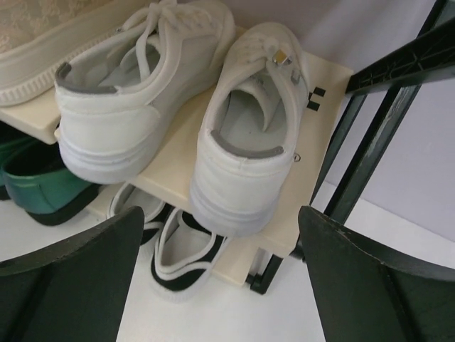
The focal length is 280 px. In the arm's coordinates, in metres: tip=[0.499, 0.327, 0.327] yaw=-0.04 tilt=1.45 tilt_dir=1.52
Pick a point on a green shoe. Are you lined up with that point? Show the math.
Green shoe: at (41, 185)
Where the gripper would land if lowered straight down: (198, 299)
Offset right in the picture ≈ -0.203 m
Offset up in the picture ≈ 0.107 m
Picture right, in the arm's axes = (cos(yaw), sin(yaw)) = (cos(-0.04), sin(-0.04)) = (0.999, -0.040)
Picture up, in the arm's axes = (-sin(yaw), cos(yaw)) = (0.040, 0.999)
Move = offset right × picture right + offset up × picture up = -0.203 × (0.999, -0.040) + 0.107 × (0.040, 0.999) = (-0.199, 0.115) m
New position = tip + move = (0.499, 0.327) + (-0.199, 0.115) = (0.300, 0.442) m
Distance to move = √((-0.199)² + 0.115²) = 0.230 m
Lined up (within 0.02 m)? 0.230 ≥ 0.02, so no
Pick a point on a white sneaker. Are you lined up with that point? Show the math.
White sneaker: at (249, 135)
Where the gripper would land if lowered straight down: (198, 299)
Offset right in the picture ≈ 0.029 m
Offset up in the picture ≈ 0.097 m
Picture right, in the arm's axes = (cos(yaw), sin(yaw)) = (cos(-0.04), sin(-0.04)) = (0.999, -0.040)
Picture up, in the arm's axes = (-sin(yaw), cos(yaw)) = (0.040, 0.999)
Move = offset right × picture right + offset up × picture up = 0.029 × (0.999, -0.040) + 0.097 × (0.040, 0.999) = (0.033, 0.096) m
New position = tip + move = (0.499, 0.327) + (0.033, 0.096) = (0.532, 0.423) m
Distance to move = √(0.033² + 0.096²) = 0.102 m
Lined up (within 0.02 m)? 0.102 ≥ 0.02, so no
